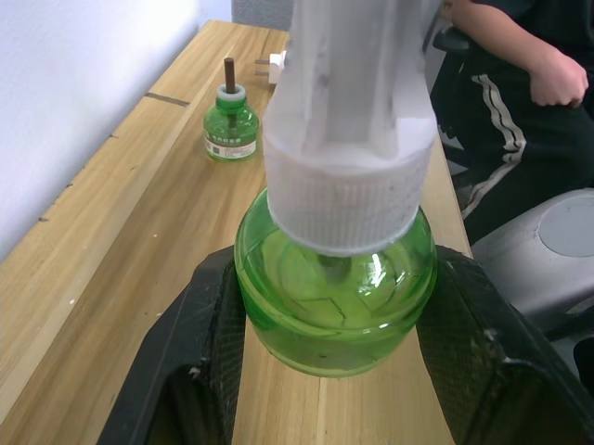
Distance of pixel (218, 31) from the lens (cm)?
Measured from the camera, pixel (218, 31) is 45.1 centimetres away.
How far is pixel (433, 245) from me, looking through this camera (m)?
Looking through the camera, pixel (433, 245) is about 0.078 metres away.
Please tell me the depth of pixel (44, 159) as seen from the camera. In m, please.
Measured from the camera, pixel (44, 159) is 0.221 metres away.
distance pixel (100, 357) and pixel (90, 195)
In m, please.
The Euclidean distance from pixel (100, 357) to pixel (90, 195) measures 0.119 metres.
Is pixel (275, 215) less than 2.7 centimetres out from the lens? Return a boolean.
false
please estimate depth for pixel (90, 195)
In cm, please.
The distance between the lens and pixel (90, 195) is 24.5 centimetres.
